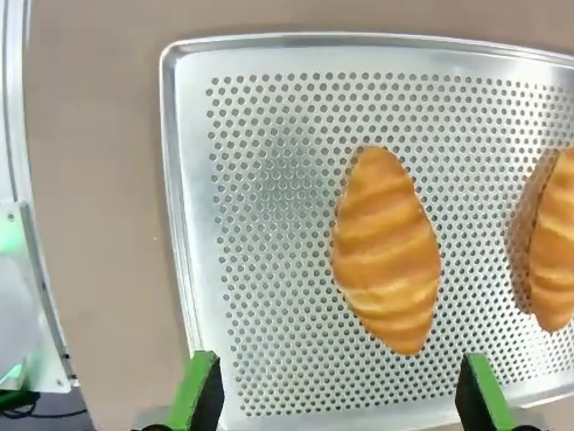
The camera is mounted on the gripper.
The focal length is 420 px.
Q: If I poke the croissant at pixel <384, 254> on its right side, will it slide toward the centre of the photo?
A: yes
Q: Panning which way, right or left, would bring the croissant through the centre of the view before it exits?
A: right
Q: Is the arm more likely to bump nearby things while moving the perforated silver metal tray at pixel <267, 116> than while moving the croissant?
A: yes
